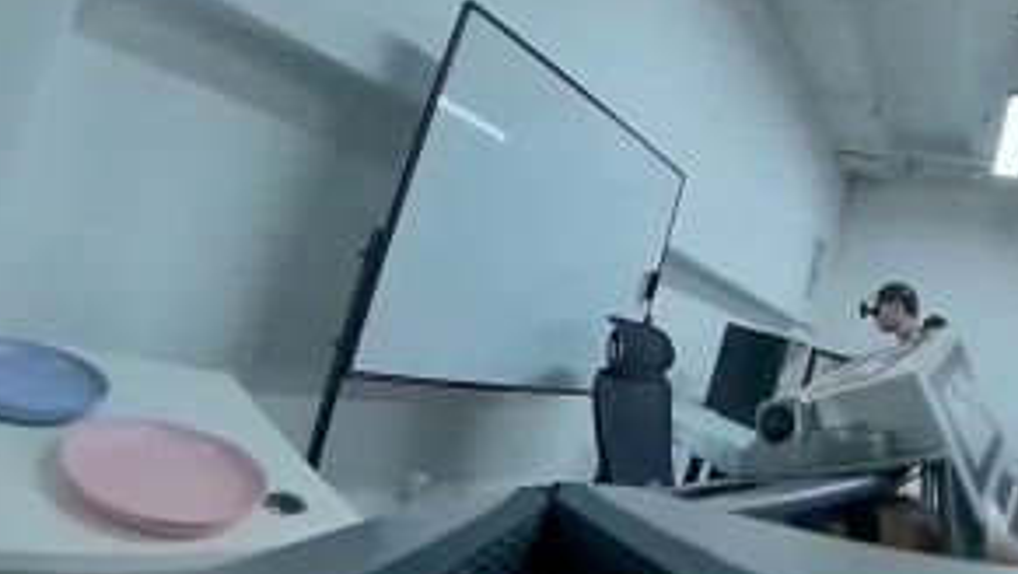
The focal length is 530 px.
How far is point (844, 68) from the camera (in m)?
3.357
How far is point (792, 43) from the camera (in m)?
3.290
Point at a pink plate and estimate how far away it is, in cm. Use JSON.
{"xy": [162, 481], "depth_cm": 53.0}
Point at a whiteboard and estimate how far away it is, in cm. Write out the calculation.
Position in the image: (536, 208)
Edges: (477, 386), (577, 87)
Size in pixels = √((577 − 477)² + (386 − 87)²) = 315 px
Actual size ≈ 89.3 cm
Depth = focal length × actual size / size in pixels = 530 × 89.3 / 315 = 150.3 cm
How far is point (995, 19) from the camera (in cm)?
254.4
